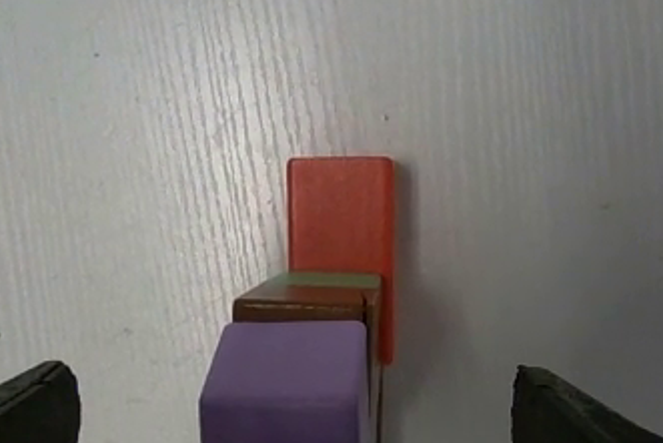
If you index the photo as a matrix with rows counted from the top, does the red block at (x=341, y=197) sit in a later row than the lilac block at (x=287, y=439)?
no

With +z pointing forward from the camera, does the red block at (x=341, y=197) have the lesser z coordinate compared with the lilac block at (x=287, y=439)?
no

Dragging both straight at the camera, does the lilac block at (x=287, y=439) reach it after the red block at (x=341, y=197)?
no

